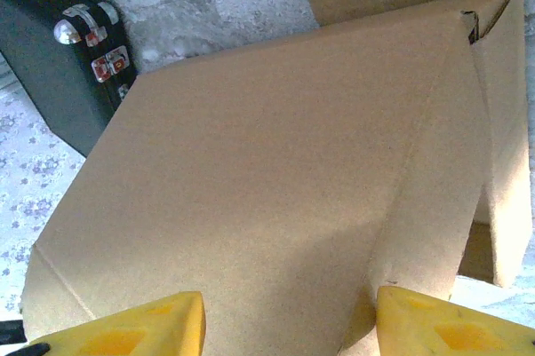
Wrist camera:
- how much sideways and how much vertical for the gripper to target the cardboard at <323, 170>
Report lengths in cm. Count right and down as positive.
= (1.2, -2.1)
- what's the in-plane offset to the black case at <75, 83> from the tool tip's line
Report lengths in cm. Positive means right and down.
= (-22.2, -0.4)
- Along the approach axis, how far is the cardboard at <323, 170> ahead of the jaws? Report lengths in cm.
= 4.1
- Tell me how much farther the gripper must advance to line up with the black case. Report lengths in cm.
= 30.3
